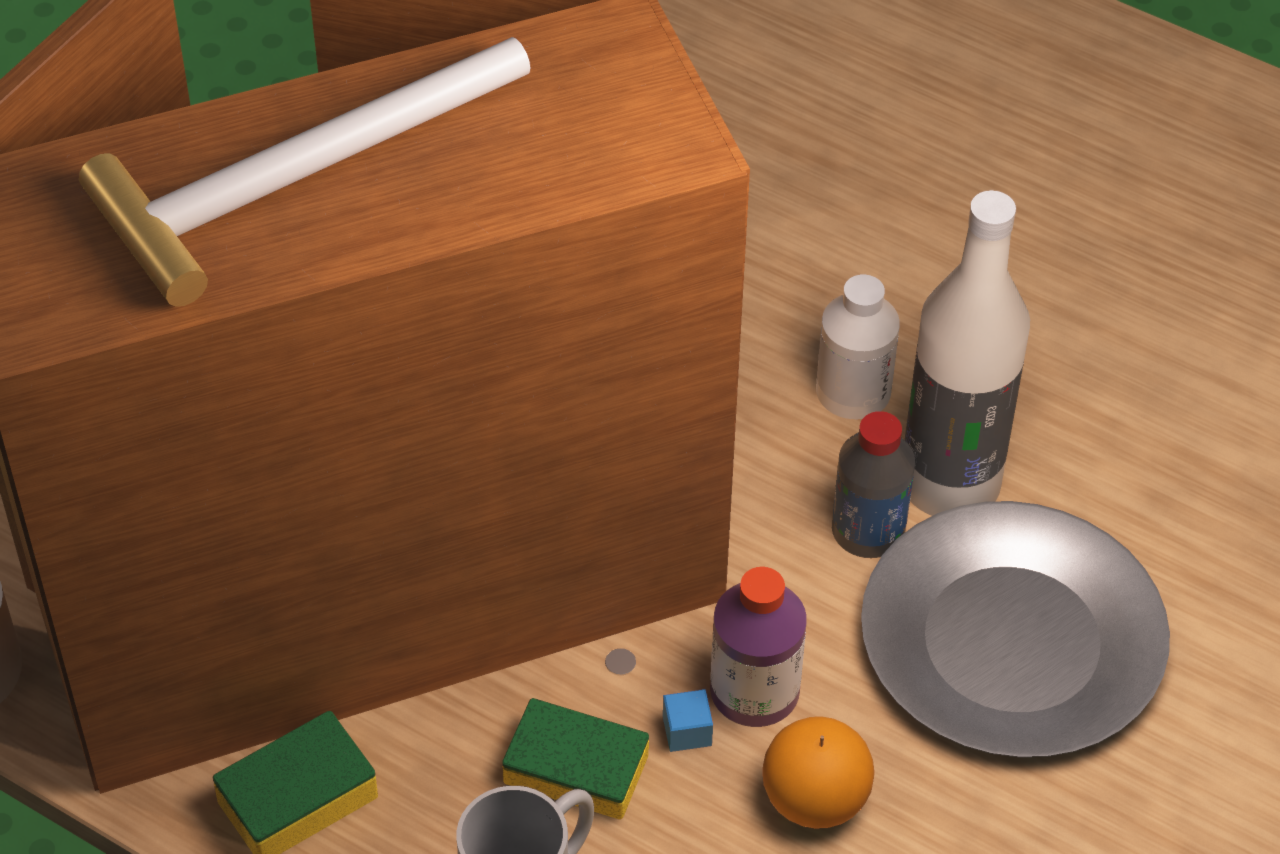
measured depth of the sponge at pixel <576, 756>: 1.95 m
point <300, 137> / the bottle at pixel <757, 649> distance: 0.49 m
closer to viewer the hammer at pixel <278, 167> vs the coin at pixel <620, 661>: the hammer
depth to the bottle at pixel <757, 649>: 1.93 m
